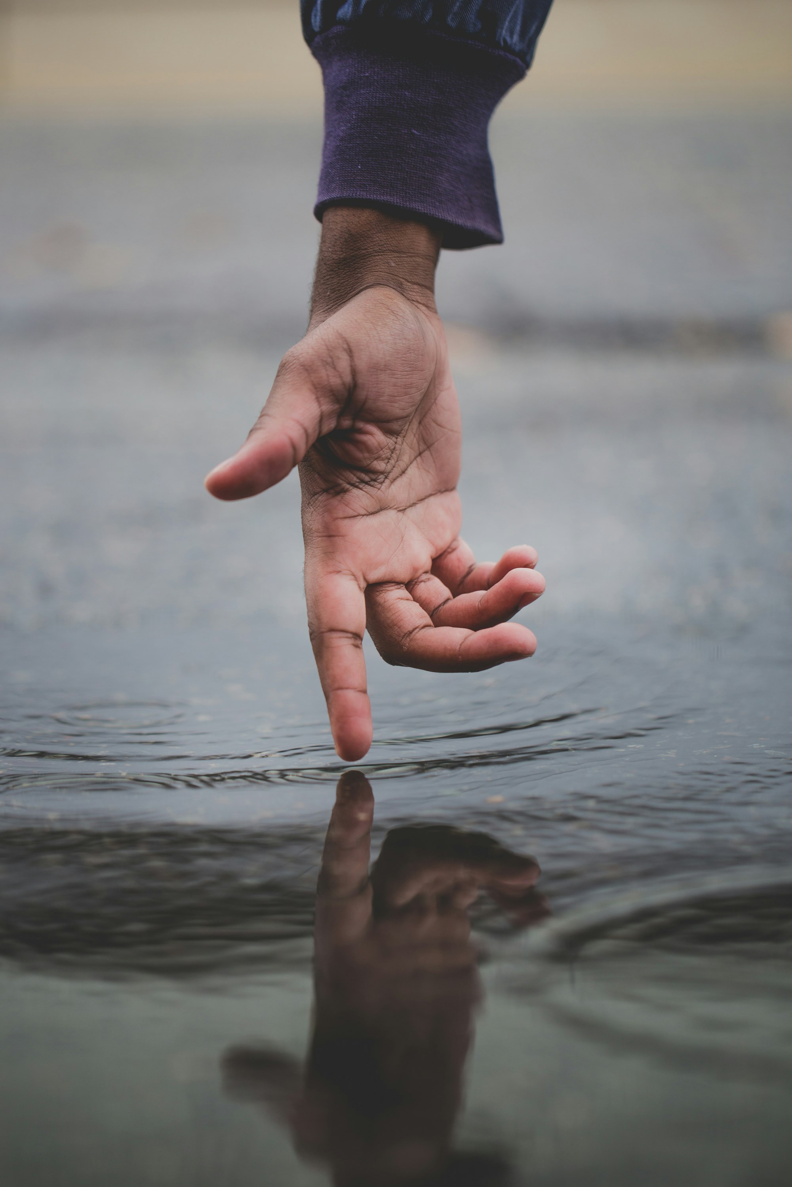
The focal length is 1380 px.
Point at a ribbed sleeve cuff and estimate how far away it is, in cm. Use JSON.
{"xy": [413, 126], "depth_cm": 48.7}
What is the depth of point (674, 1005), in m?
0.31
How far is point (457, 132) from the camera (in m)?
0.50
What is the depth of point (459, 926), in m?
0.34
